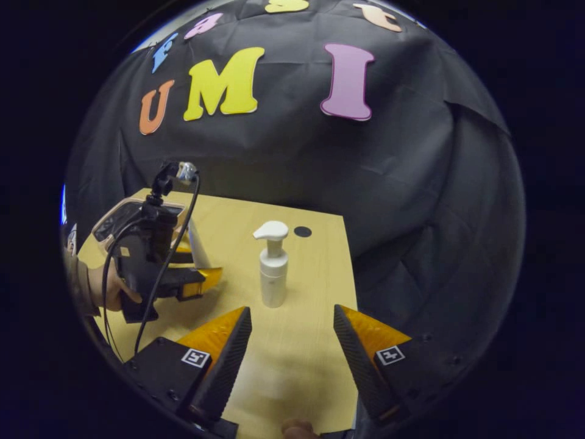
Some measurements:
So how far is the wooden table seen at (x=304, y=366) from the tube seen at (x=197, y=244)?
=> Approximately 0.318 metres.
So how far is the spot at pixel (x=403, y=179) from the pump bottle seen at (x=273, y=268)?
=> Approximately 0.579 metres.
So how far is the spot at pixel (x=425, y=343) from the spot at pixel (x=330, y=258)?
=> Approximately 0.439 metres.
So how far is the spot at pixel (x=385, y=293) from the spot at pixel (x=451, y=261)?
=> Approximately 0.434 metres.
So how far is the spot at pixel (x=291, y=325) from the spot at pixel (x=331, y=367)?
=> Approximately 0.127 metres.
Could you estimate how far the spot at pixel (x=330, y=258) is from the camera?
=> Approximately 0.498 metres.
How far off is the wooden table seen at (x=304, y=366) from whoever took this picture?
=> Approximately 0.242 metres.
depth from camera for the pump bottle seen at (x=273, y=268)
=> Approximately 0.289 metres.
